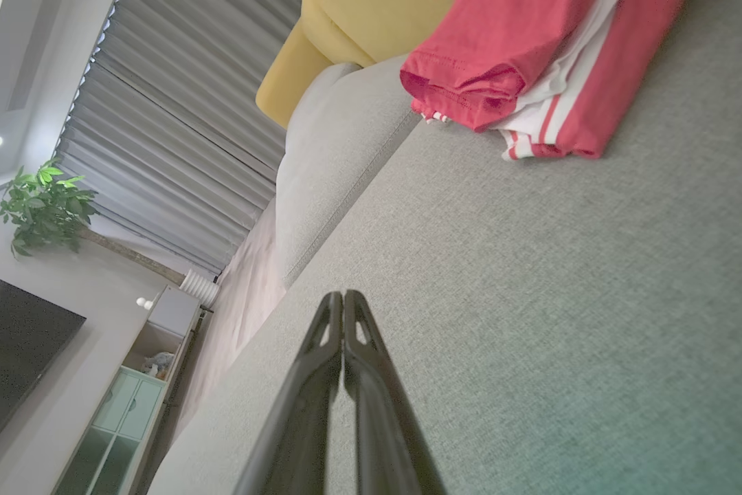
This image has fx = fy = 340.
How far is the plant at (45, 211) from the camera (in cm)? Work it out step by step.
Physical span ≈ 69.4 cm
Edge pixels: (42, 165), (49, 247)
Apparent span = √((49 - 42)² + (247 - 165)²) = 82 px
Depth = focal length · physical span / apparent span = 340 · 69.4 / 82 = 287.8 cm
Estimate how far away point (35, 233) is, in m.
2.68
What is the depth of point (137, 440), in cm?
192.0
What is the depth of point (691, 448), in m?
0.09
